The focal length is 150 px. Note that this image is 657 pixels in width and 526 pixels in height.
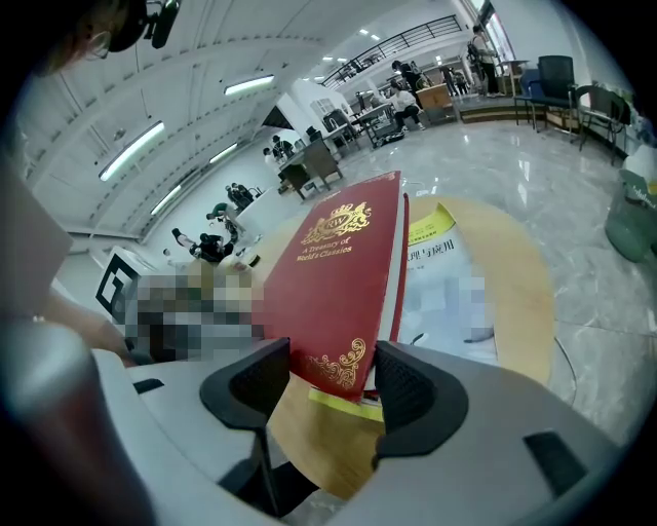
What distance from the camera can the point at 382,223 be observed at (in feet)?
0.413

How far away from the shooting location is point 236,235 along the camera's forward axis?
3.892 metres

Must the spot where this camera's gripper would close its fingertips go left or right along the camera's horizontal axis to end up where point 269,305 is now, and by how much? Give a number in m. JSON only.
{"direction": "left", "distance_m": 0.051}

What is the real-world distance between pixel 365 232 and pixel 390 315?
0.230 ft

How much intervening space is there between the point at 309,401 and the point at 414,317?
158 millimetres

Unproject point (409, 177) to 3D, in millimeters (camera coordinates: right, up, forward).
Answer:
(772, 870, 1301)

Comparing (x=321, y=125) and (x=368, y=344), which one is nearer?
(x=368, y=344)

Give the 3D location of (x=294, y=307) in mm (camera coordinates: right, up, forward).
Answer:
(-30, -34, 125)

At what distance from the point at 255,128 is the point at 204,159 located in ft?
6.647

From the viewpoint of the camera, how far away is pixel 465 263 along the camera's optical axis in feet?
0.476

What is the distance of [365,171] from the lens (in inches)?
81.00

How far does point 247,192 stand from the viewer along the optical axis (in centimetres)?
451.4

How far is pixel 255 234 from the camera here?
10.289ft

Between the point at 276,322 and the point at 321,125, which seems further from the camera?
the point at 321,125

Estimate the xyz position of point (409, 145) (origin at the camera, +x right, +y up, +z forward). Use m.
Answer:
(1.259, 1.925, 1.948)

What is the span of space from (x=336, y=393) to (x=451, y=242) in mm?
205

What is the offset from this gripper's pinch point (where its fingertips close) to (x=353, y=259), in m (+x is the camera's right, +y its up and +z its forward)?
(0.026, 0.058, 0.014)

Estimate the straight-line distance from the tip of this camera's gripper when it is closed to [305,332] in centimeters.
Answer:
1.2

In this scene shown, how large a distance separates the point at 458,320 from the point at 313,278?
0.479 ft

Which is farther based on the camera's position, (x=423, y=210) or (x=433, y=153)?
(x=433, y=153)

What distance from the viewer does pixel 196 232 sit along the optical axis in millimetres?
4204

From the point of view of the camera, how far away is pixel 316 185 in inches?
117.69

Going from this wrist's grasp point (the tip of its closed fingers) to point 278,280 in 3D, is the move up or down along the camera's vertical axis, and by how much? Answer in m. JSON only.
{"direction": "up", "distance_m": 0.038}

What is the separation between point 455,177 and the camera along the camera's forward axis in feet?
3.073

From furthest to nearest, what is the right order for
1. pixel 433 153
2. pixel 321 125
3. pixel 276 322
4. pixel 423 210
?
1. pixel 321 125
2. pixel 433 153
3. pixel 423 210
4. pixel 276 322

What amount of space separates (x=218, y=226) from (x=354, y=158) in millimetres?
4768

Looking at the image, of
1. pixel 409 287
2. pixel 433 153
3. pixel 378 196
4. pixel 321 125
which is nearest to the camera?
pixel 378 196
